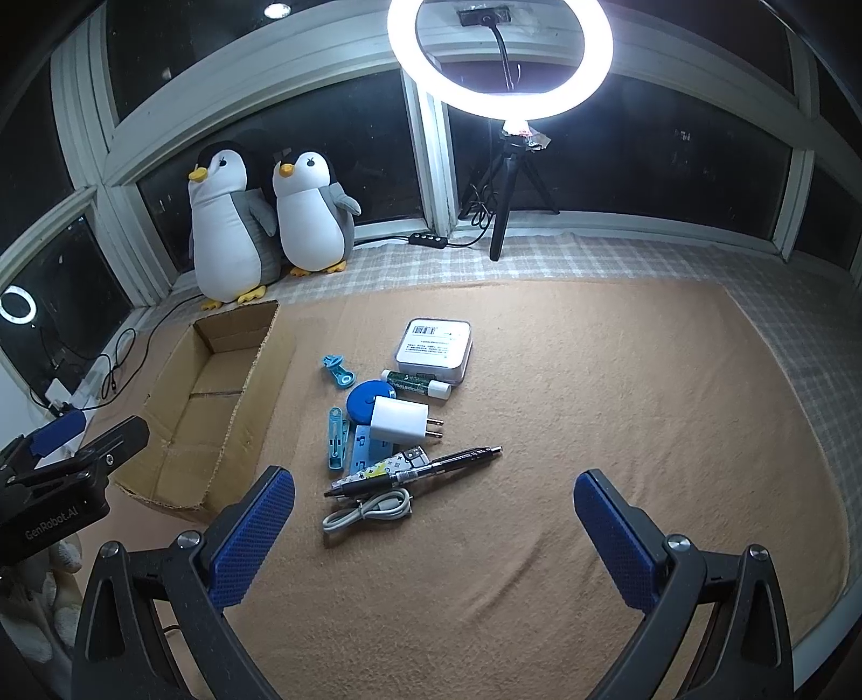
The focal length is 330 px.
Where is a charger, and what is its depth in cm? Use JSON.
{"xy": [399, 421], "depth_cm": 27.4}
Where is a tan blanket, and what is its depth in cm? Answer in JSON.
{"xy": [489, 594], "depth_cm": 19.7}
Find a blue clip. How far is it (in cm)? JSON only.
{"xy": [345, 377], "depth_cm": 35.1}
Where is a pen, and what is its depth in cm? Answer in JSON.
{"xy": [477, 455], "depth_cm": 26.4}
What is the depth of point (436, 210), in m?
0.509
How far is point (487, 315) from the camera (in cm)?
39.2
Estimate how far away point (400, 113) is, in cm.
42.2
